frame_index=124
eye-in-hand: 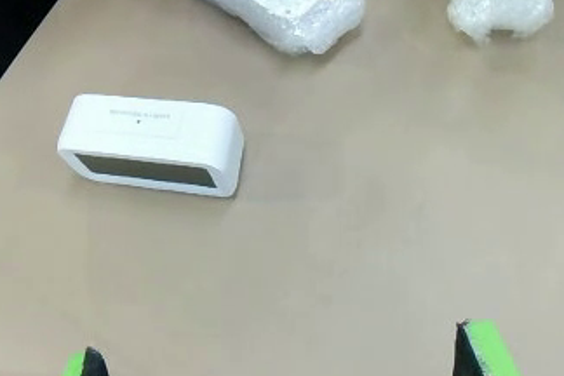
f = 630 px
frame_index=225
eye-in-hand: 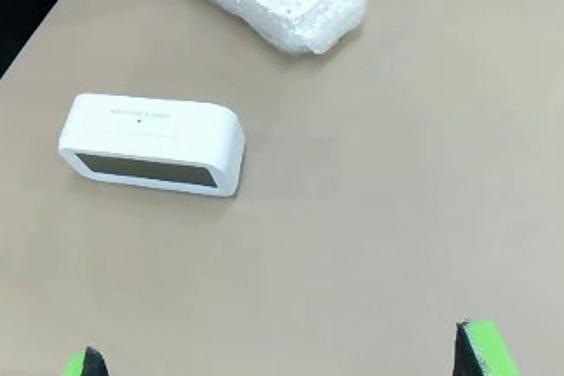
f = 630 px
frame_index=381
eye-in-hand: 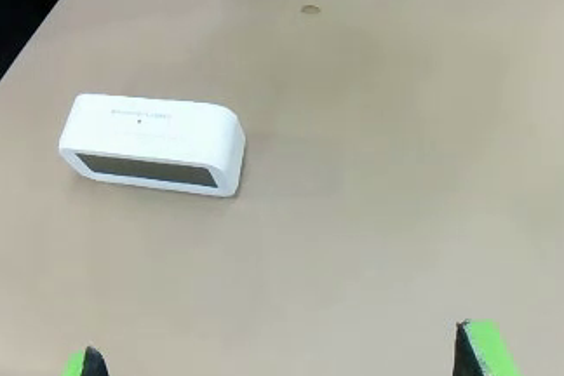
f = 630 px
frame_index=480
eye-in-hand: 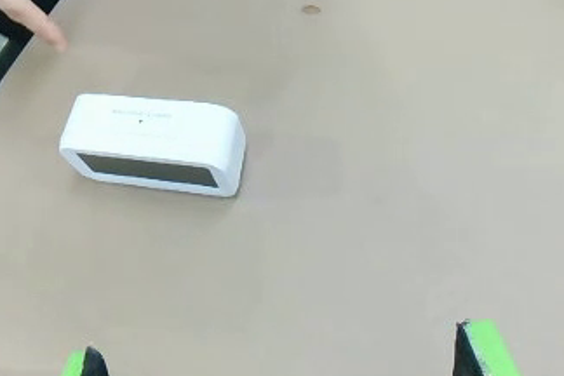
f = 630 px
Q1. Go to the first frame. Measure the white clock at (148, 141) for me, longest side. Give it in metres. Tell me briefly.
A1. The estimated length of the white clock at (148, 141) is 0.139 m.

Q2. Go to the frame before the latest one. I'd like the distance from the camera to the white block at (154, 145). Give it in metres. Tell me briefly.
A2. The white block at (154, 145) is at a depth of 0.450 m.

